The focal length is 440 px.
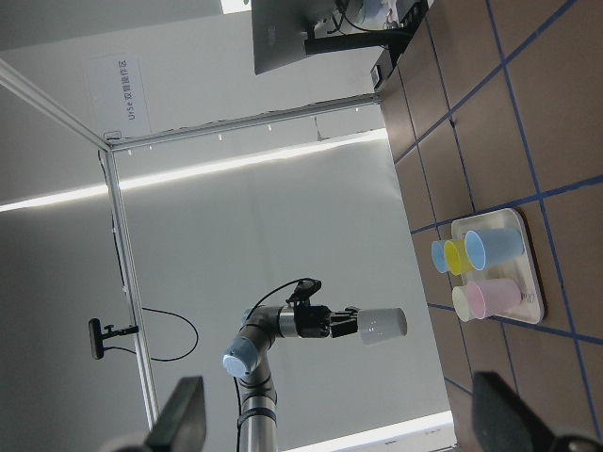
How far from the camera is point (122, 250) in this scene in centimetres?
132.4

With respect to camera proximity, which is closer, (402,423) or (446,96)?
(446,96)

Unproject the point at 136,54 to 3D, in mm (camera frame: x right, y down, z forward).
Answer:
(-1012, -1004, 2579)

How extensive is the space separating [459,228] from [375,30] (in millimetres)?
628

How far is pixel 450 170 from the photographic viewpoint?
105.6cm

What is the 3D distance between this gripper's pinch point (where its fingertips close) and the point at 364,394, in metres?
2.379

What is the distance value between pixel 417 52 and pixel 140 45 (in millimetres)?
2046

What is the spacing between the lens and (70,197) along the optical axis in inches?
93.98

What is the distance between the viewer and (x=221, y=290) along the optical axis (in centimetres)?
243.4

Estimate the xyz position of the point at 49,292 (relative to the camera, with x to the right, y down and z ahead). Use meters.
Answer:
(-1.389, 0.373, 2.345)

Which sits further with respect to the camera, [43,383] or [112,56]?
[112,56]

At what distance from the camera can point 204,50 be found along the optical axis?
260.6 cm

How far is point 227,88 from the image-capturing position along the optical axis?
2597 mm

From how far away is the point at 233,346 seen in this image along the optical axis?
91.5 centimetres

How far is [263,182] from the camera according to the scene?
8.205ft

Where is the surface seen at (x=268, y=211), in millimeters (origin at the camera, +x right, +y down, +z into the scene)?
(-216, -68, 2488)

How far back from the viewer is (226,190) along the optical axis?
2487mm

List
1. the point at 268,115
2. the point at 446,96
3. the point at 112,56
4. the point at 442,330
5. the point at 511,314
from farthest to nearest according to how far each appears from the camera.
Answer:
1. the point at 112,56
2. the point at 268,115
3. the point at 442,330
4. the point at 446,96
5. the point at 511,314

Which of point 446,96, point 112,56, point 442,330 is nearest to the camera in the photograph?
point 446,96

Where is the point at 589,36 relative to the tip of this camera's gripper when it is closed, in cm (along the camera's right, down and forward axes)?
(35.7, -30.4, 40.3)

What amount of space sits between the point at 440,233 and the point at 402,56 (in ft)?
1.642

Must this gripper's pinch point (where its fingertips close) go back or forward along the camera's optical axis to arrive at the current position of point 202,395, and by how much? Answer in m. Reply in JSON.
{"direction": "back", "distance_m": 0.018}

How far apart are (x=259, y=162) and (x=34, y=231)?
1.282 meters

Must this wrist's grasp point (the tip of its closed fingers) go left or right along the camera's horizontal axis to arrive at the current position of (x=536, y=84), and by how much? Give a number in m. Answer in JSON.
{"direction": "right", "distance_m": 0.351}

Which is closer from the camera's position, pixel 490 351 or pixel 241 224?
pixel 490 351

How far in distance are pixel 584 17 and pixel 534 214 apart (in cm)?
32.4

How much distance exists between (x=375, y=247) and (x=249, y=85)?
1.219 m
